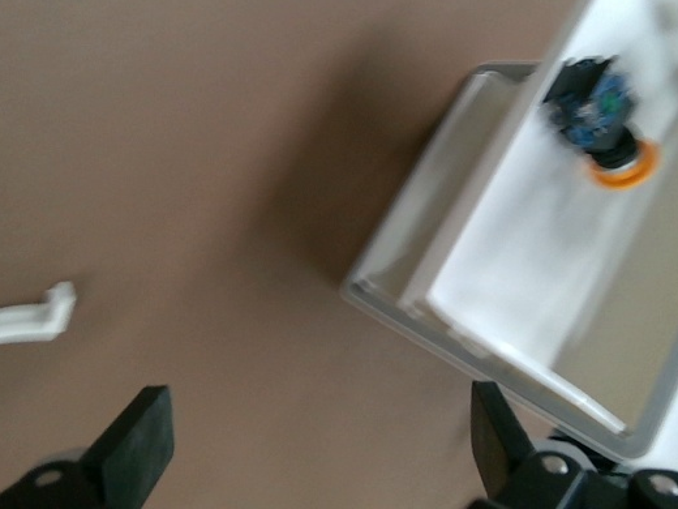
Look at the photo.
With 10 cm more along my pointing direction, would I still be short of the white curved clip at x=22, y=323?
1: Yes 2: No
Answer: 1
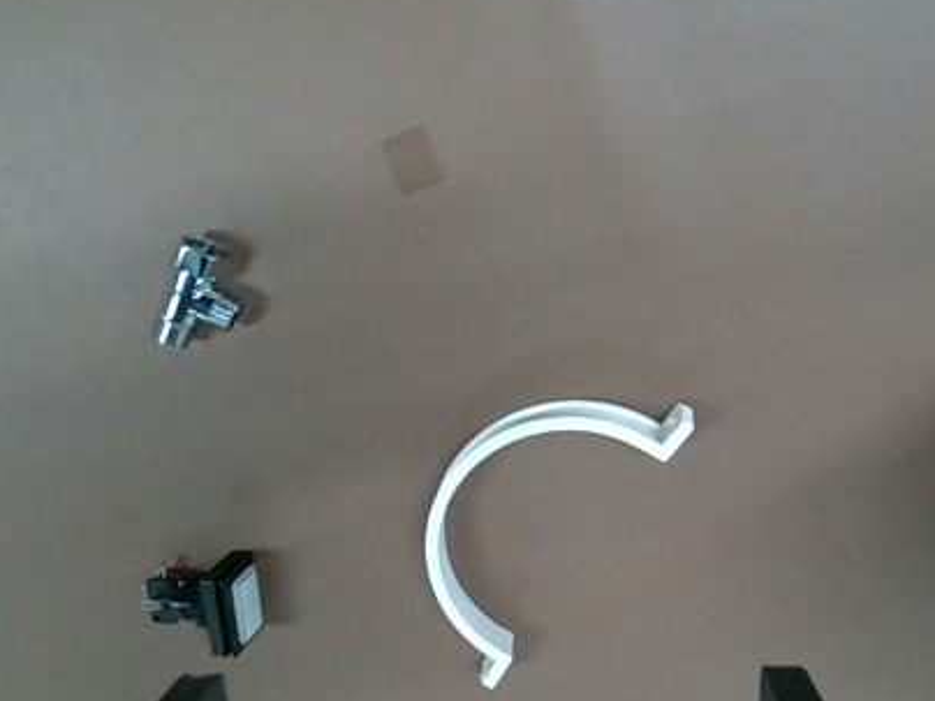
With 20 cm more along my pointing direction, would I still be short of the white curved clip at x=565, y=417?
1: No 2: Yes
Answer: 2
